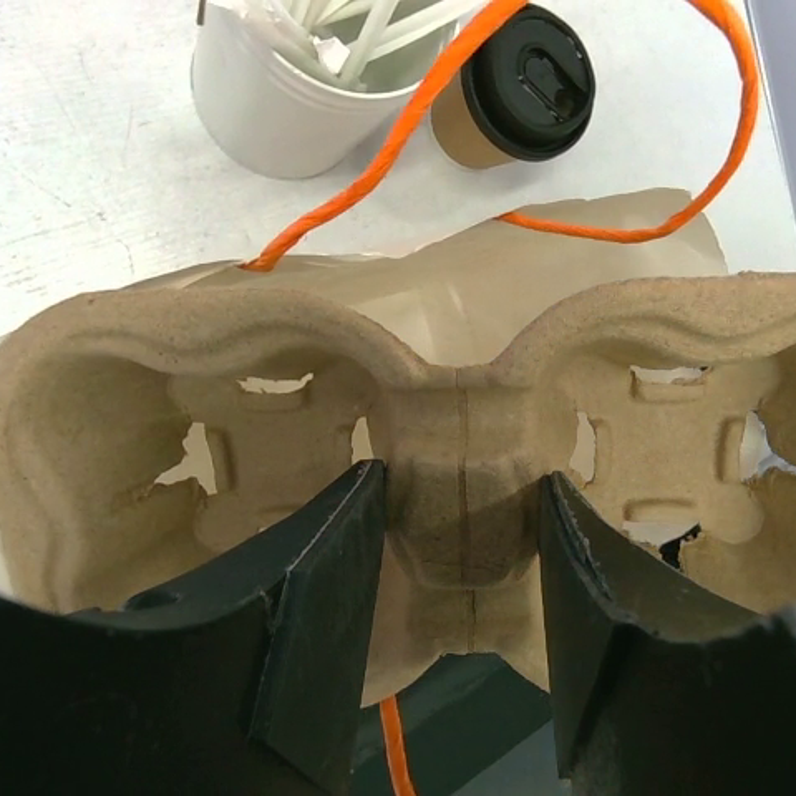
1. If someone blew on the black lid from the side facing the middle of the photo, which way would it drift in the image, left or right? Return JSON.
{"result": "right"}
2. Cropping steadily from the left border, which object starts losing pixels first: the black lid or the white cup? Return JSON.
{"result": "the white cup"}
3. If the white cup is the target, is a rightward correction in the camera view the wrong move? Return JSON.
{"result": "yes"}
